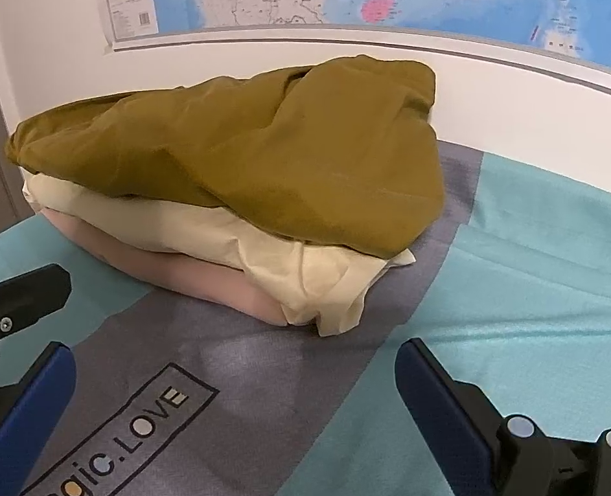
- Depth estimate for point (193, 388), please. I need it in cm. Just the number.
= 21.5
- How far away from the viewer does point (30, 98) sit? I need it in cm. Just the number.
= 92.3
- In this picture, how far from the camera is point (419, 285)? I need it in cm. Just the number.
= 28.2
- Which is more close to camera, point (73, 261) or point (468, 425)?
= point (468, 425)
- Depth ordering question: point (457, 274) in front of point (203, 454) relative to the camera?
= Nope
